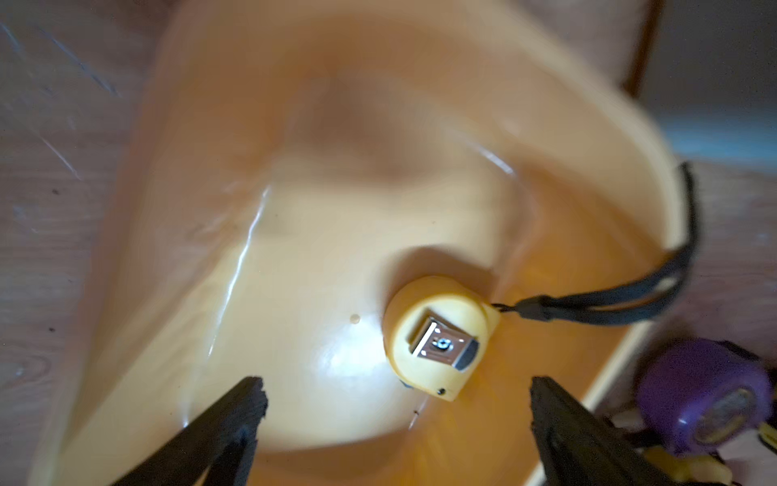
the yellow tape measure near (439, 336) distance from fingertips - 2 inches
